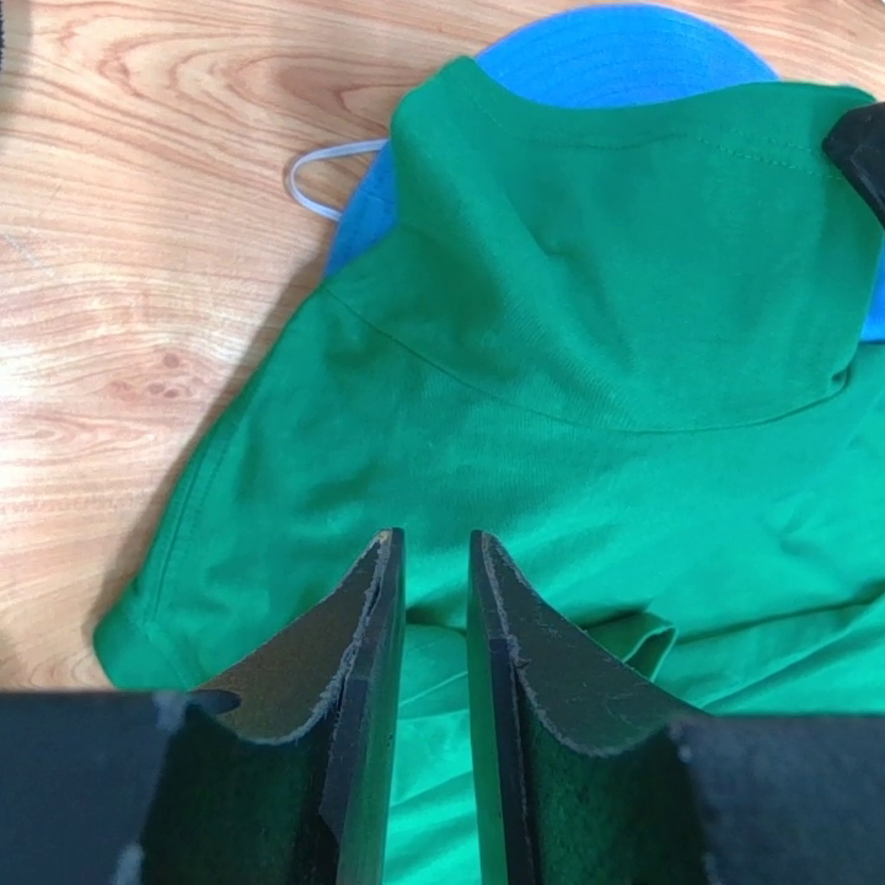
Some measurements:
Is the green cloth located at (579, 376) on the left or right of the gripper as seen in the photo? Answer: Looks like right.
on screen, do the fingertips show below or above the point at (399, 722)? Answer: In the 2D image, the fingertips are above the point at (399, 722).
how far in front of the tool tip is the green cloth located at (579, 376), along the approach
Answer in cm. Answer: Roughly 9 centimeters.
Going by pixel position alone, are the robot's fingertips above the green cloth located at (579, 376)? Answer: No.
